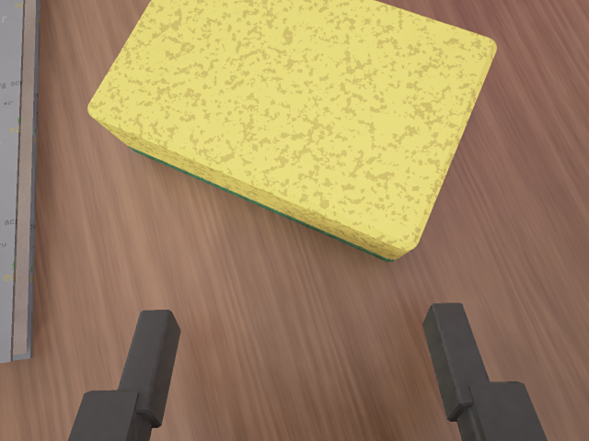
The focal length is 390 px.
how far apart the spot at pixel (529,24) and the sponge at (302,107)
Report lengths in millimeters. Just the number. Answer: 108
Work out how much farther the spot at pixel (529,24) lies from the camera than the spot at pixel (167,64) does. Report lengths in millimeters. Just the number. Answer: 30
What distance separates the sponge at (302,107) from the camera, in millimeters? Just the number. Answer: 120
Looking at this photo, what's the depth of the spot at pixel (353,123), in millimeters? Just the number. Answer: 118
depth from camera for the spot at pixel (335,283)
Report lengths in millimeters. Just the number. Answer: 140
